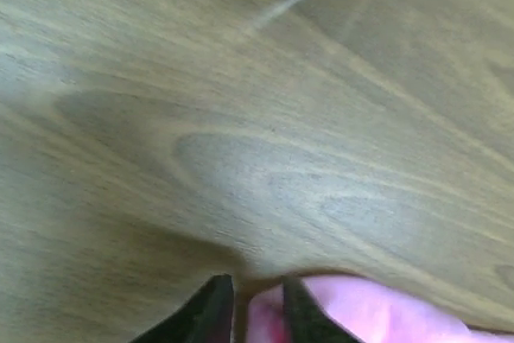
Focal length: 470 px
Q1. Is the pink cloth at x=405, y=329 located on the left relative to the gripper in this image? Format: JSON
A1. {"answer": false}

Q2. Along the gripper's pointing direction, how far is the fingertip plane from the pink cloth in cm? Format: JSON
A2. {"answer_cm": 0.7}

